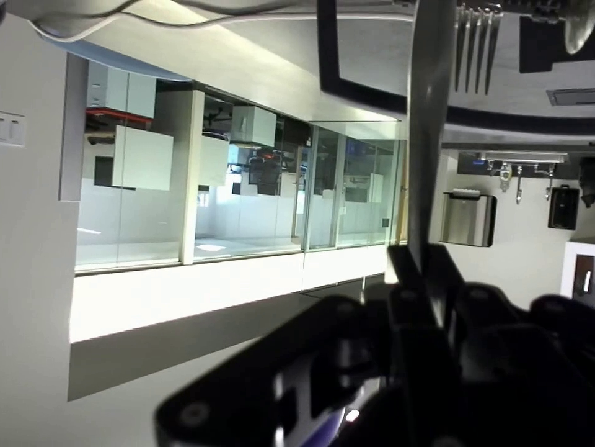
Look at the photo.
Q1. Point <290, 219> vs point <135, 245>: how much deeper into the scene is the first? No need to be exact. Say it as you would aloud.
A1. five feet

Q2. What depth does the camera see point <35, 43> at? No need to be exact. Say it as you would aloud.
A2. six feet

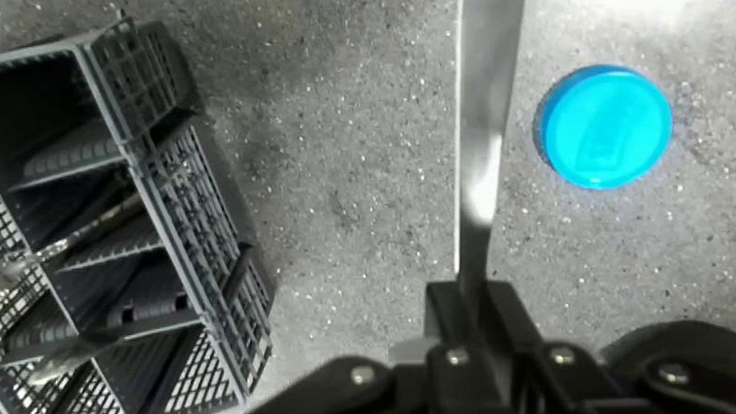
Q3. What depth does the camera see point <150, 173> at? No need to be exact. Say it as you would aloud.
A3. one foot

